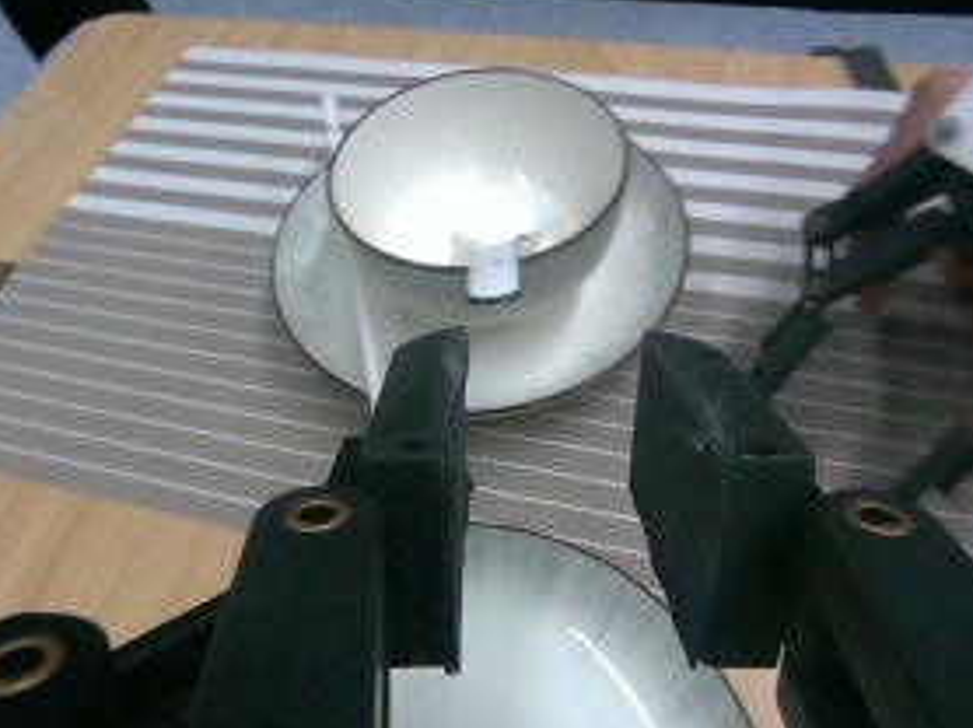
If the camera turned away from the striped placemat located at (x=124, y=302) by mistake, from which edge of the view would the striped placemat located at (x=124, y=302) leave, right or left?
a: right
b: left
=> b
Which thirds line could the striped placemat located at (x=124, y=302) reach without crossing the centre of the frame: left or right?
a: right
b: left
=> b
